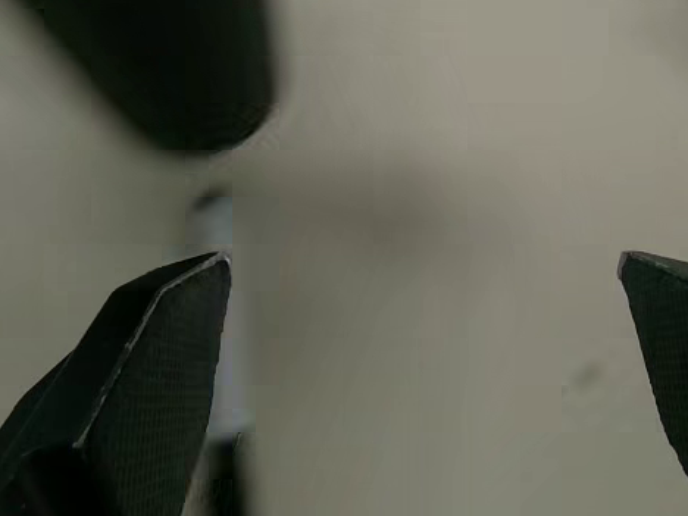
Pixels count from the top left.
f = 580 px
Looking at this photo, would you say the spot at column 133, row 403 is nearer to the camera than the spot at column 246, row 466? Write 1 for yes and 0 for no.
1

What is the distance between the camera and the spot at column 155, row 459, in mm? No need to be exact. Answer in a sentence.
The depth of the spot at column 155, row 459 is 71 mm.

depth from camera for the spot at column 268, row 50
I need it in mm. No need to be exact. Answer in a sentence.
The spot at column 268, row 50 sits 181 mm from the camera.

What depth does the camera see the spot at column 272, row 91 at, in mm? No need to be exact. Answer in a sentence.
Looking through the camera, the spot at column 272, row 91 is about 199 mm away.

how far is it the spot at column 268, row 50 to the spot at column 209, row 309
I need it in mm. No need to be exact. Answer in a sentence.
The estimated distance from the spot at column 209, row 309 to the spot at column 268, row 50 is 114 mm.

